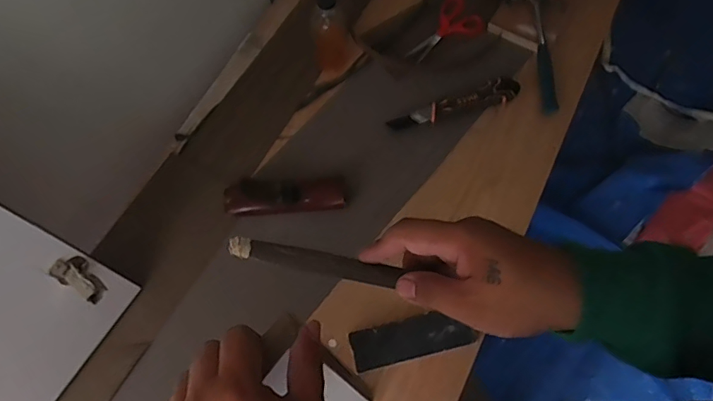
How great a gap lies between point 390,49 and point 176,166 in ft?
1.428

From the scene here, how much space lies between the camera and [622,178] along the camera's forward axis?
1.410 metres

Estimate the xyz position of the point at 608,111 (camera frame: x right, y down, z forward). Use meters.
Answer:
(0.750, -0.263, 1.481)

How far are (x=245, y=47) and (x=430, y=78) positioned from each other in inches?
13.96

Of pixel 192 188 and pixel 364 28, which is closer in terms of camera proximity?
pixel 192 188

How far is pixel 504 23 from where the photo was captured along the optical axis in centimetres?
92.8

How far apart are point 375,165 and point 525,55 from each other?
0.350 metres

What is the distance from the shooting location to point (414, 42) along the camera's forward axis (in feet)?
3.044

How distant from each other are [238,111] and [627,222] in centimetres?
113.7

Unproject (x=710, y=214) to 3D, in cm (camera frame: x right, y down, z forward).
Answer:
(96.8, 4.0, 136.1)

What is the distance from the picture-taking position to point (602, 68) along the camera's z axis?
5.158 feet

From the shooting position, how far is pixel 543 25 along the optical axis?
915 mm

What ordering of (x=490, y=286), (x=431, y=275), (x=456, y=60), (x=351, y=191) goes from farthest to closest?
(x=456, y=60) → (x=351, y=191) → (x=431, y=275) → (x=490, y=286)

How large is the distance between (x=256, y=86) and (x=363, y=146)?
9.36 inches

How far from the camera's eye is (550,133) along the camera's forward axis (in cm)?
85.2

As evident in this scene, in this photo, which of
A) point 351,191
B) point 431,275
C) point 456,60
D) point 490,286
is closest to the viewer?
point 490,286

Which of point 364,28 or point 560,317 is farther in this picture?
point 364,28

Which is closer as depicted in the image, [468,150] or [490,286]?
[490,286]

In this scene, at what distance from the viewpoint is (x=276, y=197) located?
79.6 centimetres

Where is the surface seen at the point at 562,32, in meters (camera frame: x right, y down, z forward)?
(0.378, -0.308, 0.911)

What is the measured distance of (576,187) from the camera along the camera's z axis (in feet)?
4.787

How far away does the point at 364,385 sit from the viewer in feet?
2.282

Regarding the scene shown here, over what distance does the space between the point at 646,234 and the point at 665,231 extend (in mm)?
73
